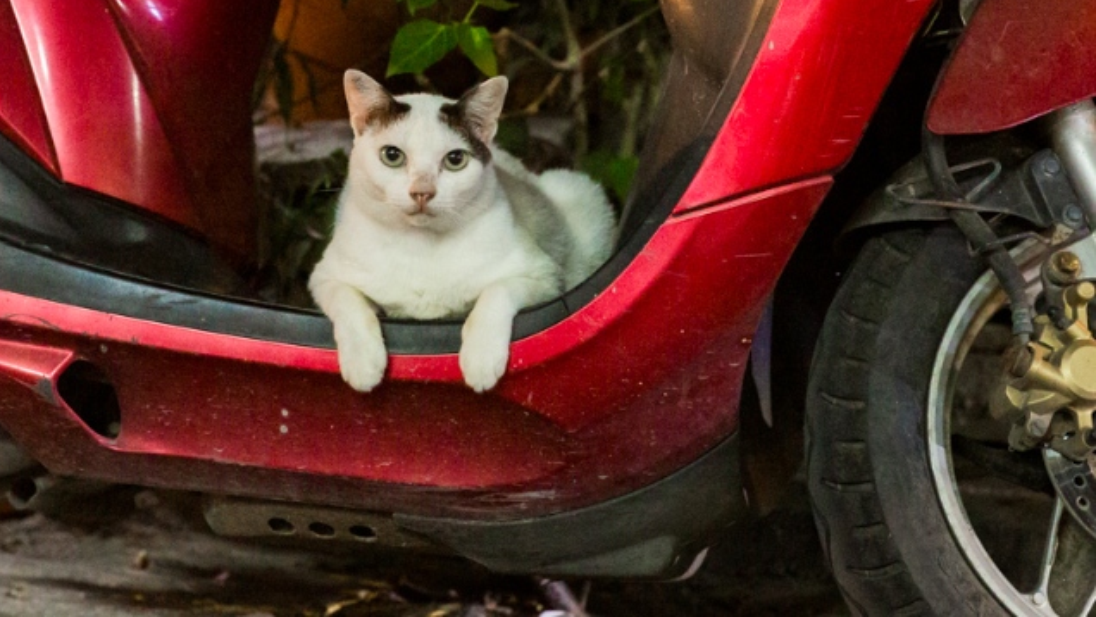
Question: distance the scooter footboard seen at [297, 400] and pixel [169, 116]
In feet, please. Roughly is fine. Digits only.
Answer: 1

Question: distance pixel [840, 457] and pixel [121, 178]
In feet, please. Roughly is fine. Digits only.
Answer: 2

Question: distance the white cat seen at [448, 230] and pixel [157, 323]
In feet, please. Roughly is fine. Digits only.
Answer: 1

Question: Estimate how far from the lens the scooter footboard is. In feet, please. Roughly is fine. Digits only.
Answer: 6

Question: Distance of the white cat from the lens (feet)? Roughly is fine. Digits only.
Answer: 6

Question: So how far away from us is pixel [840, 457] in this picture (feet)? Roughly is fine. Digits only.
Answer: 5

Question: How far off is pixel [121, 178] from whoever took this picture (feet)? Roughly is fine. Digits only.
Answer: 6

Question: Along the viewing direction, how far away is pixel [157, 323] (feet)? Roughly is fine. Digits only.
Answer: 5

